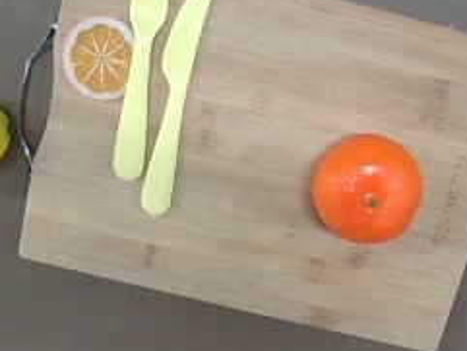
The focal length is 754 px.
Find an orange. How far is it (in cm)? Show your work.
Pixel: (365, 189)
Edge pixels: (311, 189), (423, 189)
Apparent size = 423 − 311 = 112 px
True size ≈ 7.5 cm
Distance = focal length × true size / apparent size = 754 × 7.5 / 112 = 50.5 cm
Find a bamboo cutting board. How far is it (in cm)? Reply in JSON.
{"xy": [268, 144], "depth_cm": 54.4}
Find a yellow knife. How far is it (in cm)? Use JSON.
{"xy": [177, 96], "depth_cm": 53.2}
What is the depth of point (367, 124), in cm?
54.0
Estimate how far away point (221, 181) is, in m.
0.551
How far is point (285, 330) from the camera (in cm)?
59.2
